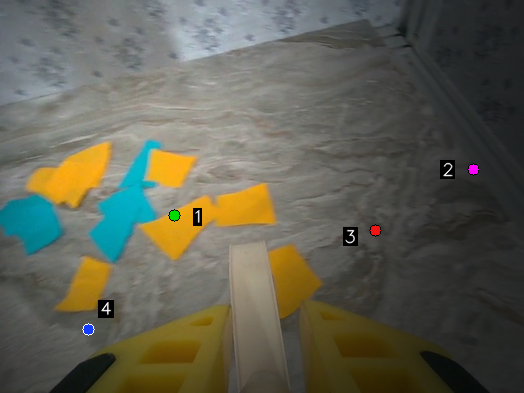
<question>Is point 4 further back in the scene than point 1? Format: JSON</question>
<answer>{"answer": false}</answer>
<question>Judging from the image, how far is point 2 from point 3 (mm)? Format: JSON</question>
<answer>{"answer_mm": 131}</answer>
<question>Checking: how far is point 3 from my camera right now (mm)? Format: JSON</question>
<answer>{"answer_mm": 314}</answer>
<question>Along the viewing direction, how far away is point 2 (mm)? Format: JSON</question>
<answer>{"answer_mm": 337}</answer>
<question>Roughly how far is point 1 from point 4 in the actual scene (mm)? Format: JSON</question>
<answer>{"answer_mm": 133}</answer>
